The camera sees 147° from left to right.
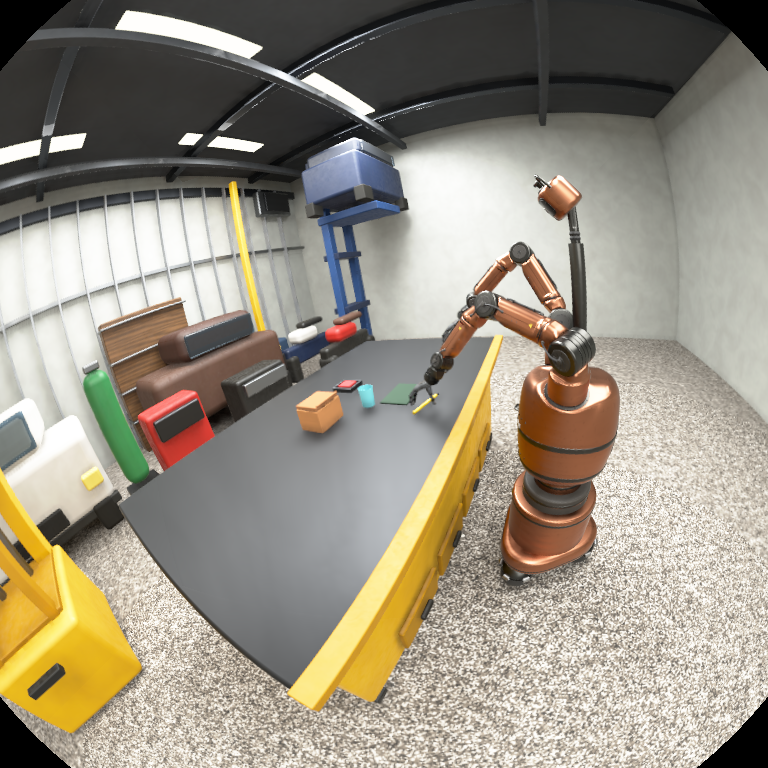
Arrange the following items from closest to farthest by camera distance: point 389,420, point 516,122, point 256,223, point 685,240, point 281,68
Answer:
point 389,420
point 281,68
point 685,240
point 516,122
point 256,223

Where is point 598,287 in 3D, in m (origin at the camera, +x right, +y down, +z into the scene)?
(3.584, -1.612, 3.911)

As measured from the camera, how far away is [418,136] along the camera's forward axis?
409.6 cm

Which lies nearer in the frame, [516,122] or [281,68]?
[281,68]

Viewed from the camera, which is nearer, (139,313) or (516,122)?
(139,313)

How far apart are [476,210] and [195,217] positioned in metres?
4.810

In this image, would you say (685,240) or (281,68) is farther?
(685,240)

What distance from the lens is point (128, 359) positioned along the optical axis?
281.1 cm

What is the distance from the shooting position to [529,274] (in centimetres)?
102.0

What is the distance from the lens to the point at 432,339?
2.293 m

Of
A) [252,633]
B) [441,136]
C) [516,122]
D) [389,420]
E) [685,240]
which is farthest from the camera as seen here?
[441,136]

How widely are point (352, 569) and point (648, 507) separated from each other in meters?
1.877

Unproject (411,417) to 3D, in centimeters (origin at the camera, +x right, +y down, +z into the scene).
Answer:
(11.3, 13.7, 121.4)

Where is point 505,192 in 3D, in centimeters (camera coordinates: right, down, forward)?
(202.5, -319.1, 398.0)

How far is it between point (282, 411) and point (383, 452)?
717 mm

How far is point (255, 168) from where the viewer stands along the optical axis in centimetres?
373.7

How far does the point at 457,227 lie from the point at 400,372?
4.113 m

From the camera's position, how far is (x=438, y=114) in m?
3.340

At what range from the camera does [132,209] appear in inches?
106.18

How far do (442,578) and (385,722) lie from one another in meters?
0.803

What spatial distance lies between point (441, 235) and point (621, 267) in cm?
323.3

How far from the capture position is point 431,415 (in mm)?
1199

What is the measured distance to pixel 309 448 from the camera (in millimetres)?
1117
